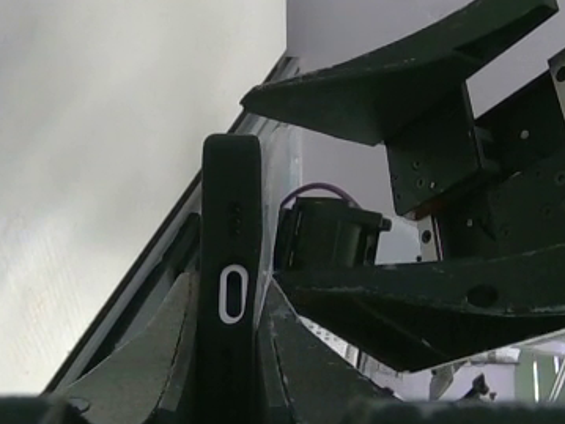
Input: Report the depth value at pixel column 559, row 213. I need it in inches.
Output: About 8.9 inches from the camera.
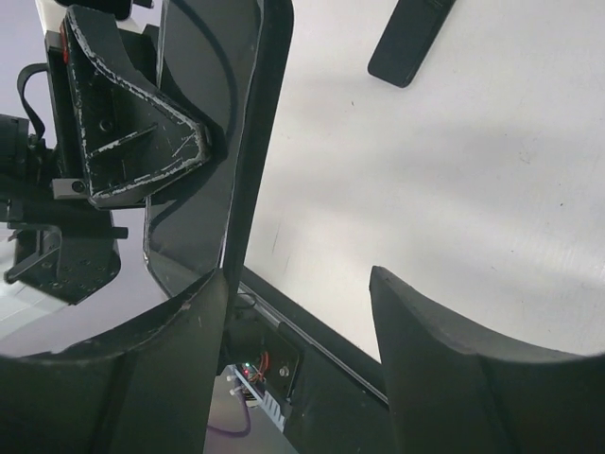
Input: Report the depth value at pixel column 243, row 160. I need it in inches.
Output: About 5.3 inches from the camera.
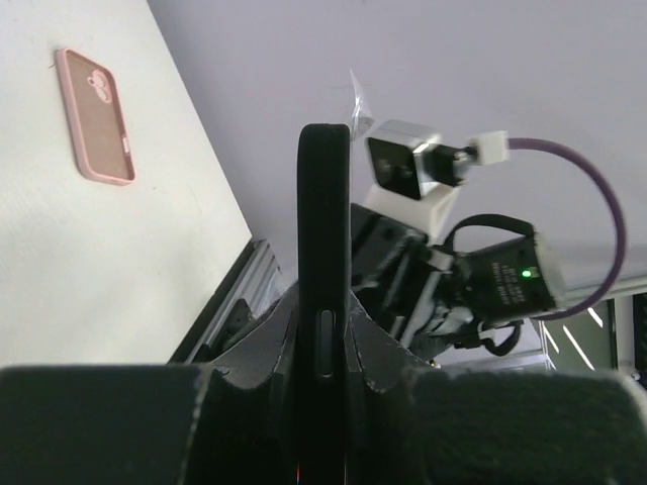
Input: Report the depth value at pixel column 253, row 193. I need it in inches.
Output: About 32.0 inches from the camera.
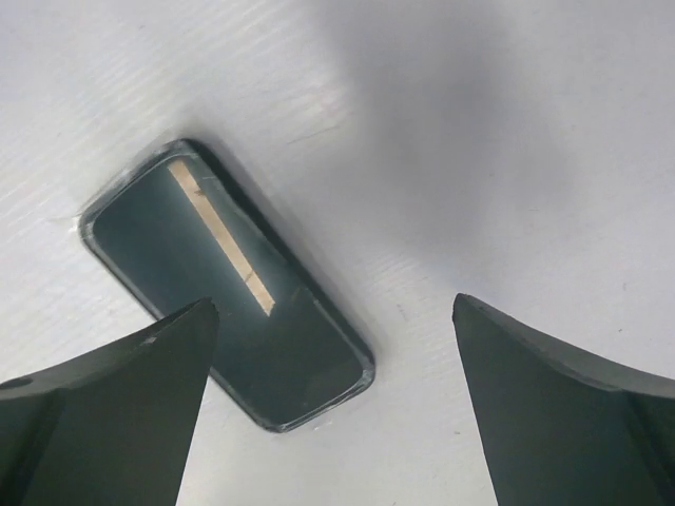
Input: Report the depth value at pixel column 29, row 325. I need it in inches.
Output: About 8.7 inches from the camera.
